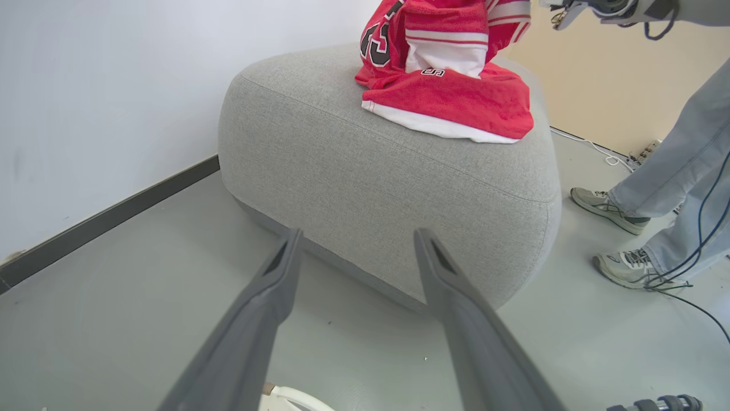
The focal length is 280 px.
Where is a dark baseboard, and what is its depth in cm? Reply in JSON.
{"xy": [113, 212], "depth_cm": 52.5}
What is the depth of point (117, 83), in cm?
43.8
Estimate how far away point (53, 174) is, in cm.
41.1
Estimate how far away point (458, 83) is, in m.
0.33
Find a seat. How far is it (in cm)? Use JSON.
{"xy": [370, 182], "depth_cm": 36.2}
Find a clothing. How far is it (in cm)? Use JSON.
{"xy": [457, 91], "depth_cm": 33.0}
